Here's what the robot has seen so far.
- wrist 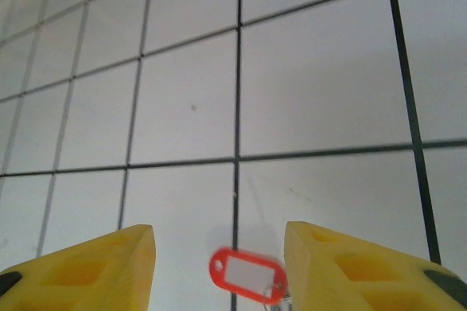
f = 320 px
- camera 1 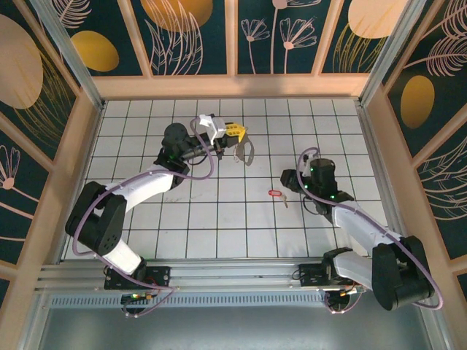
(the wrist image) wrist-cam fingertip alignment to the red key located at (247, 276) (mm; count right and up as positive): 18, -84
